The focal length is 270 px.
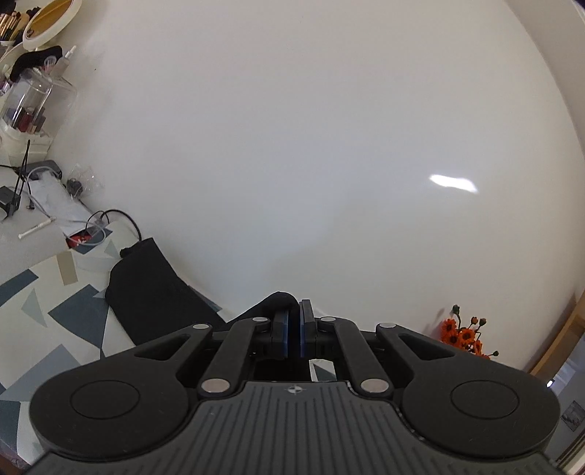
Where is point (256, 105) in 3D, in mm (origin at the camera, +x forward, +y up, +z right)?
(591, 325, -91)

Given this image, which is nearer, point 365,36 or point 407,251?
point 365,36

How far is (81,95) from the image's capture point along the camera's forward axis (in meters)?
0.503

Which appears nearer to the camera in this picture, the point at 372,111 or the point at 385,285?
the point at 372,111

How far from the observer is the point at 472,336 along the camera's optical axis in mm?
715

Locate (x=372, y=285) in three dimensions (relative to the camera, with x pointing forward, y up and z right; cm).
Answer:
(77.4, -12.8, 22.7)

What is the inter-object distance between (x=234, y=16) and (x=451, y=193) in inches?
30.86

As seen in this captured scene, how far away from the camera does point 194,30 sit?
505 mm

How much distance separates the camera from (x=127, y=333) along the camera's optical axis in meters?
0.401

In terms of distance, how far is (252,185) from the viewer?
651 millimetres

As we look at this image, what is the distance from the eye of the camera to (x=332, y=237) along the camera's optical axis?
71.5 cm

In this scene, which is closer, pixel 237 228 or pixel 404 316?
pixel 237 228

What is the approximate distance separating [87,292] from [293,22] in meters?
0.766

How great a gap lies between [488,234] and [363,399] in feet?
3.207

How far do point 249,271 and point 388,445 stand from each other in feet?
2.261

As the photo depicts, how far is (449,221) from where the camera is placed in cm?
74.1

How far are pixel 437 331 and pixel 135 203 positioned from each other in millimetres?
1062

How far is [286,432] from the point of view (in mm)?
45

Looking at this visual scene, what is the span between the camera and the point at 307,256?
2.368ft

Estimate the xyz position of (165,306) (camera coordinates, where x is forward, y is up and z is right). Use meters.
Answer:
(0.521, -0.136, -0.272)

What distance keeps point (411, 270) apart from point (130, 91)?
0.947 meters
